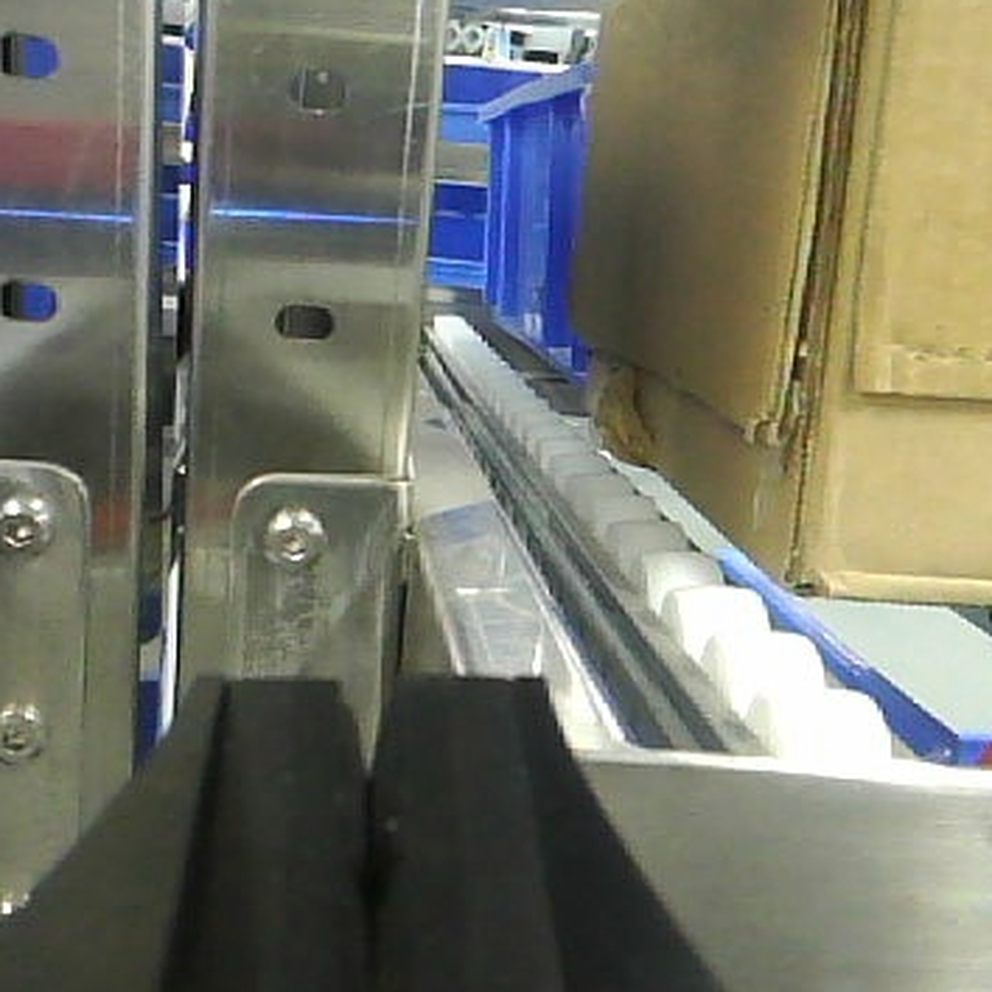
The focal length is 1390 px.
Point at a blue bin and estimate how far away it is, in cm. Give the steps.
Location: (533, 124)
Edges: (531, 339), (536, 81)
Size in the image = sqrt((536 - 531)^2 + (339 - 81)^2) = 258 px
True size: about 16.6 cm
Depth = focal length * true size / size in the image = 1390 * 16.6 / 258 = 89.4 cm
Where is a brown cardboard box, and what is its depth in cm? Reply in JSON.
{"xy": [926, 253], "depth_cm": 32.3}
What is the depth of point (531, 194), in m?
0.923
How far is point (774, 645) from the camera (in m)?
0.399
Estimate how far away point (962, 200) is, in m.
0.321
